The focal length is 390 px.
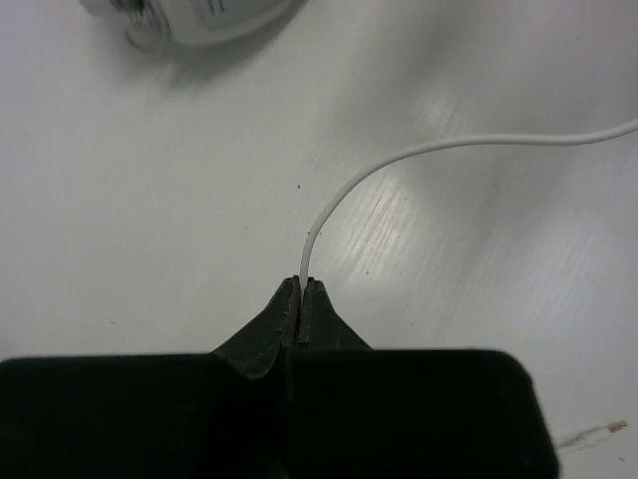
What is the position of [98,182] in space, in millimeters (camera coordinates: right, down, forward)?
(-162, -42, 279)

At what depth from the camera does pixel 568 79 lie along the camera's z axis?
263 millimetres

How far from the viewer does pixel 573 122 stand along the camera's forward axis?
0.850 ft

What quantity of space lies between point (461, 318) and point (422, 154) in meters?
0.111

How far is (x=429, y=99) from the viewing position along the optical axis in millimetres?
269

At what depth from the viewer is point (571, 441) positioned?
23.4 centimetres

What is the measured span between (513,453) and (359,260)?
9.00 inches

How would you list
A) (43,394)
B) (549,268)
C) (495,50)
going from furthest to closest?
1. (495,50)
2. (549,268)
3. (43,394)

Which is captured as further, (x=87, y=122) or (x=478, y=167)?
(x=87, y=122)

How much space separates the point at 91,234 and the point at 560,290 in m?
0.318

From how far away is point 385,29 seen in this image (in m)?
0.278

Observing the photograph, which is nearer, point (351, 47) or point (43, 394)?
point (43, 394)

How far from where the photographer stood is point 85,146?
283mm

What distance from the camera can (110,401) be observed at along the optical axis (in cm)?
3.2

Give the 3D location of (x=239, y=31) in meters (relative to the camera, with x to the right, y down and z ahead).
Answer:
(-0.058, -0.146, 0.272)

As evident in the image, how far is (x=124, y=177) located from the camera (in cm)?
27.8

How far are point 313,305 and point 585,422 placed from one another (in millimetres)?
223
